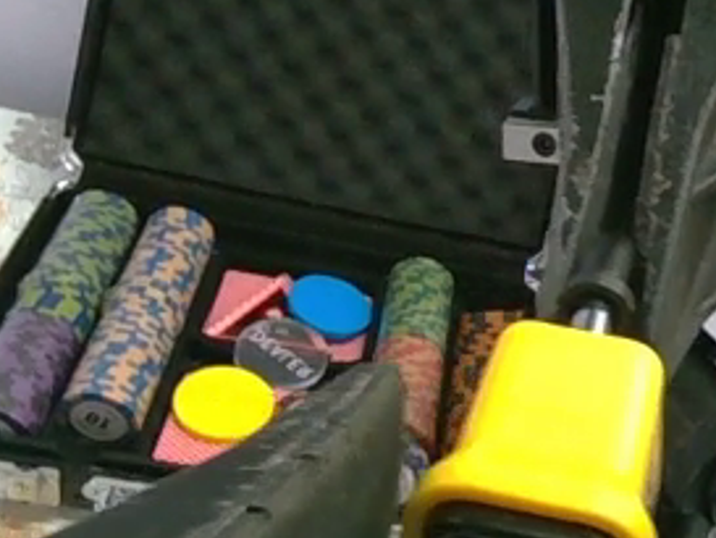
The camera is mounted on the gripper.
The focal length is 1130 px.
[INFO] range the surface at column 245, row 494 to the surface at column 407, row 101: 62.9 cm
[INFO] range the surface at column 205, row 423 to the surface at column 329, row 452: 49.2 cm
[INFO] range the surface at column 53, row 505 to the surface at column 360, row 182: 26.8 cm
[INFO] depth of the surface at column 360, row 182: 73.5 cm
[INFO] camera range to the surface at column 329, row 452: 12.6 cm
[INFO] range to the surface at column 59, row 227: 68.5 cm
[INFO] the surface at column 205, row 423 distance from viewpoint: 61.0 cm
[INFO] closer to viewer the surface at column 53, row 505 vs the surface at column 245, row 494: The surface at column 245, row 494
